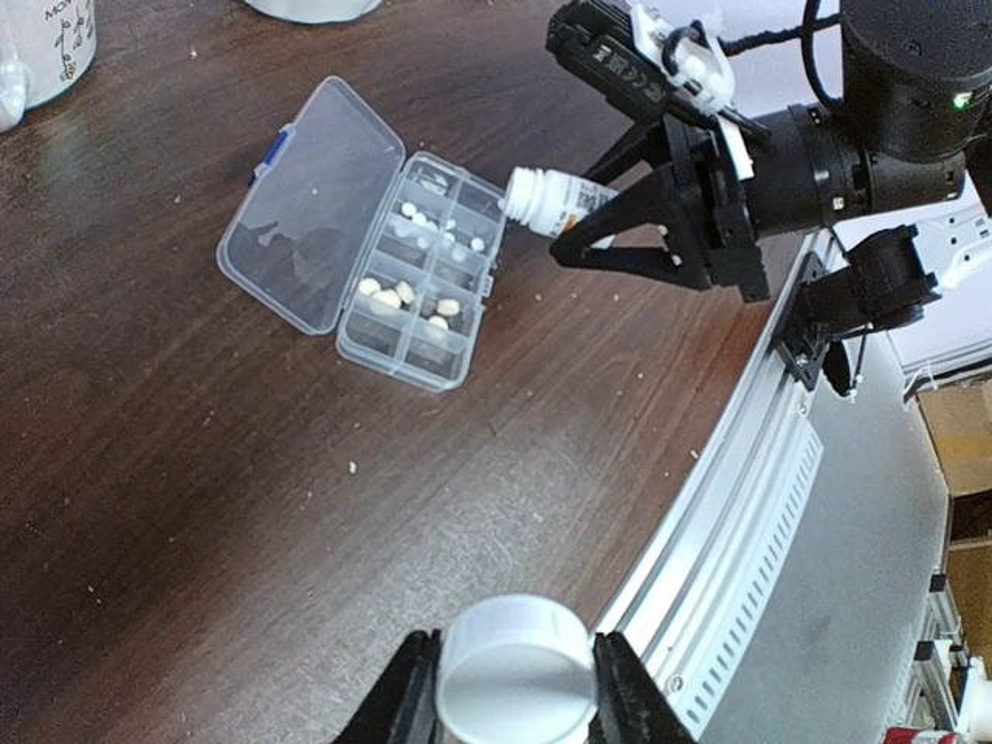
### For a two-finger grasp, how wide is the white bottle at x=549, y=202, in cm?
4.0 centimetres

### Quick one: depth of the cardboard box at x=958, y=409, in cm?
59.1 centimetres

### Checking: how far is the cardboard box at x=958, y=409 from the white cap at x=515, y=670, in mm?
852 millimetres

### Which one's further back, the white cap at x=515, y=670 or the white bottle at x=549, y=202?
The white bottle

